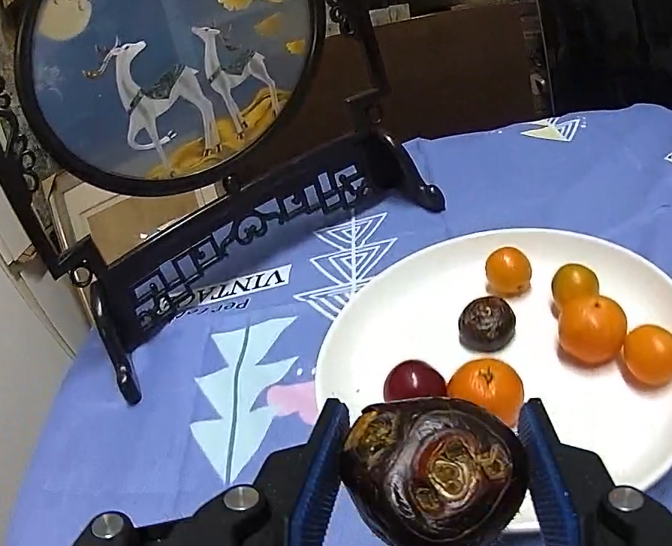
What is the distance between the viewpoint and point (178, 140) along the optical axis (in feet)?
1.361

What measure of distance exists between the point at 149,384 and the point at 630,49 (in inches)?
48.90

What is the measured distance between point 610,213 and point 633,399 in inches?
9.06

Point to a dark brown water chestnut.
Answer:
[434,483]

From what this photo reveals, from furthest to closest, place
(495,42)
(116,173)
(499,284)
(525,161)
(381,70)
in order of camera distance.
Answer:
(495,42)
(525,161)
(381,70)
(116,173)
(499,284)

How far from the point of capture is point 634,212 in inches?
14.84

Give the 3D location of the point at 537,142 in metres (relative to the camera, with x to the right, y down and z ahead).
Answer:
(0.267, -0.182, 0.567)

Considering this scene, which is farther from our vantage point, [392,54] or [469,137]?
[392,54]

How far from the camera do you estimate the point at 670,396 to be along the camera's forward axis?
21.5cm

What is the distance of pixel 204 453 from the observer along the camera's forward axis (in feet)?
1.050

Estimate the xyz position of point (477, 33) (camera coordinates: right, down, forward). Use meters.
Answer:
(0.330, -0.617, 1.023)

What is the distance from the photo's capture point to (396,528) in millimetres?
90

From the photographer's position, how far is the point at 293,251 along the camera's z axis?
20.29 inches

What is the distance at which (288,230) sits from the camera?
51.9 cm

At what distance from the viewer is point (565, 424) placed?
0.238m

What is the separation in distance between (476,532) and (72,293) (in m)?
1.617

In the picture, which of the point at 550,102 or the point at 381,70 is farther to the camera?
the point at 550,102

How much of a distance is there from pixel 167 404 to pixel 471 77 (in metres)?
1.061
